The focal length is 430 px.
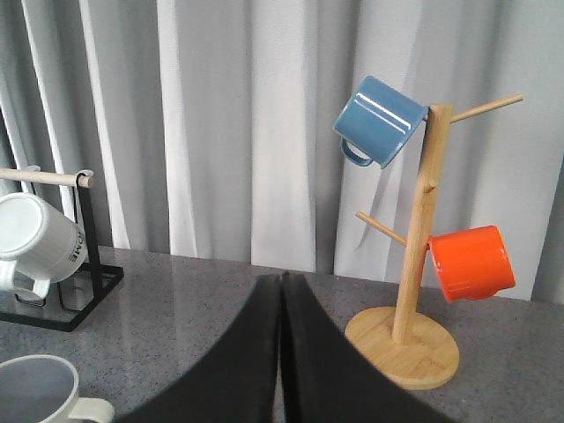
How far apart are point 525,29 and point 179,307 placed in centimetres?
54.1

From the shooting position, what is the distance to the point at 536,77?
0.506 meters

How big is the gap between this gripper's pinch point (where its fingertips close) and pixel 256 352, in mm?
42

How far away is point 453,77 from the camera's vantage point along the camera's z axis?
0.549 metres

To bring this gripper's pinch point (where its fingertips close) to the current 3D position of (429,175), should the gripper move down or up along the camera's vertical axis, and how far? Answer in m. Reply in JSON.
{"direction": "up", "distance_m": 0.057}

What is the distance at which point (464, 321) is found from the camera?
0.574 metres

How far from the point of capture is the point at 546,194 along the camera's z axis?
54.8 cm

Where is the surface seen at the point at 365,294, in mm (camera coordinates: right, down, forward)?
(124, 134, 625)

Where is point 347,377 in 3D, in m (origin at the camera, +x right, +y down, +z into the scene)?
(0.010, 0.027, 0.066)

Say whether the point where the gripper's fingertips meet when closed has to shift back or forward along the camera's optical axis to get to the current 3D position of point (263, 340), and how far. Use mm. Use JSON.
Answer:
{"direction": "back", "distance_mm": 37}

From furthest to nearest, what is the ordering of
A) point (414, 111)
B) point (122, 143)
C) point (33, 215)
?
point (122, 143)
point (33, 215)
point (414, 111)

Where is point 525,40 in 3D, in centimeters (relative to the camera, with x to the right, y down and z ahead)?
(28.1, -18.3, 50.0)

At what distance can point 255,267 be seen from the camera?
0.687m

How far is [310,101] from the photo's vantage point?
1.880ft

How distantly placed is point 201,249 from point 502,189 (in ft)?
1.482

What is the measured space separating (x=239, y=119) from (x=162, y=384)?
14.31 inches

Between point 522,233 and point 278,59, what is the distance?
1.295 ft

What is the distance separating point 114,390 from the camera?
17.82 inches

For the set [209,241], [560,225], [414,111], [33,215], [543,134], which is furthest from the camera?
[209,241]

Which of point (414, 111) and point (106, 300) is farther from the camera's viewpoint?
point (106, 300)

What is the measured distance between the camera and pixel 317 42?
56.0 centimetres

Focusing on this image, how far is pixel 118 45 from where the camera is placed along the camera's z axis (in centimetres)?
61.5

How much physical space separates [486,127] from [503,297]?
250 millimetres

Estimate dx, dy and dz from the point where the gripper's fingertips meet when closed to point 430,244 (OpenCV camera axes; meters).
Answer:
(0.159, 0.014, 0.349)

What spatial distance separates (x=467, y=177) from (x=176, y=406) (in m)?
0.604

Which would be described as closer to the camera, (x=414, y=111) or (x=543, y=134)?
(x=414, y=111)

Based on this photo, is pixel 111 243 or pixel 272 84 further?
pixel 111 243
